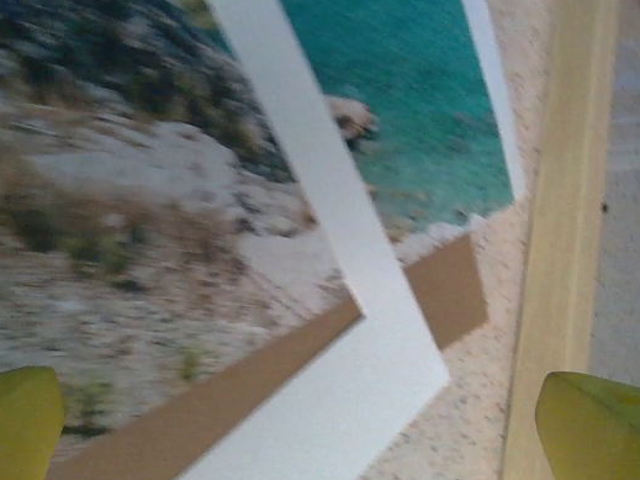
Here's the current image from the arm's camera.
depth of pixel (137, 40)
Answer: In this image, the depth of pixel (137, 40) is roughly 13.9 cm.
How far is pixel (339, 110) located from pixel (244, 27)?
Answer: The straight-line distance between pixel (339, 110) and pixel (244, 27) is 4.6 cm.
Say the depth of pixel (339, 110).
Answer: In this image, the depth of pixel (339, 110) is roughly 18.3 cm.
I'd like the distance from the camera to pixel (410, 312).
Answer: Pixel (410, 312) has a depth from the camera of 20.2 cm.
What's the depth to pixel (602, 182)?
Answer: The distance between the lens and pixel (602, 182) is 24.8 cm.
